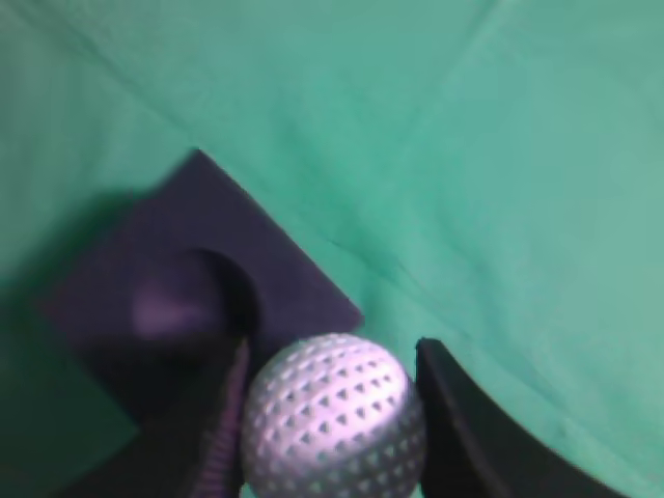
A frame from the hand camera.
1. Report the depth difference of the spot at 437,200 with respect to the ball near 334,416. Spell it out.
Seventeen centimetres.
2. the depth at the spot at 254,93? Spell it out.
Twenty-seven centimetres.
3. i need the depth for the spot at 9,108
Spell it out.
Twenty-eight centimetres.
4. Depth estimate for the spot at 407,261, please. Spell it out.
Twenty-six centimetres.
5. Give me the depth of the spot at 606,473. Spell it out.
Twenty-four centimetres.
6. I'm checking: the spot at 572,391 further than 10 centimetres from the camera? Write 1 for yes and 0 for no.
1
